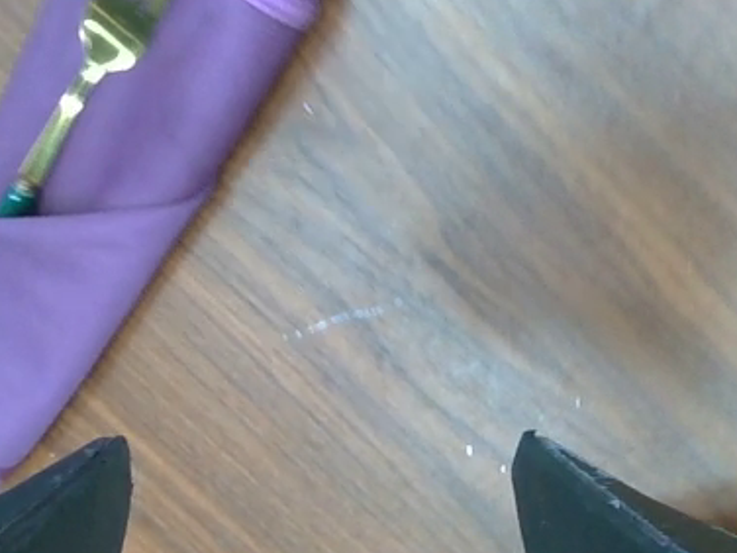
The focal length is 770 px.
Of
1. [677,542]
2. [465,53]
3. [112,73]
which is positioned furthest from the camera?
[112,73]

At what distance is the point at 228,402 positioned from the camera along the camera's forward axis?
27.5 cm

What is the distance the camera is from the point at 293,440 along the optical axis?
10.52 inches

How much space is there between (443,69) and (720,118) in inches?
2.96

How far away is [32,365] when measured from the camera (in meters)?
0.28

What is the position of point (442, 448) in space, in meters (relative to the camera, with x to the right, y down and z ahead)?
(0.024, 0.056, 0.248)

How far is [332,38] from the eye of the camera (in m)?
0.24

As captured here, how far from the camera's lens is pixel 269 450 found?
0.27 metres

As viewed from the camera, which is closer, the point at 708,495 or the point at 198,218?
the point at 708,495

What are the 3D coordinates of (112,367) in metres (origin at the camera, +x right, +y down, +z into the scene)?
(-0.099, 0.035, 0.291)

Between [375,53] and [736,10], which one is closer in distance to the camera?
[736,10]

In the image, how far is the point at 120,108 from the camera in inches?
9.85

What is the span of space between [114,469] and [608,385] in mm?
148

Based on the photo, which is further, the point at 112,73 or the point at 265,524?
the point at 265,524

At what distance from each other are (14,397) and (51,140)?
0.323ft

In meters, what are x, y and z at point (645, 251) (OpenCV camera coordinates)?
(0.076, -0.006, 0.219)

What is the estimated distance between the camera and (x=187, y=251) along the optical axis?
0.27m

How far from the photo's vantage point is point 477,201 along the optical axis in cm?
23.3

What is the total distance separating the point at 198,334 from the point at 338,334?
0.179 feet

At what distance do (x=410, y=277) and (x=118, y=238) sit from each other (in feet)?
0.33

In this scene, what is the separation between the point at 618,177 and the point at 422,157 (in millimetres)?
56

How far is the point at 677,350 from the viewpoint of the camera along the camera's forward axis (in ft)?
0.72

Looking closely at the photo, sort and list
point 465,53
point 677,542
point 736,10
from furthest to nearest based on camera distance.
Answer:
1. point 465,53
2. point 736,10
3. point 677,542
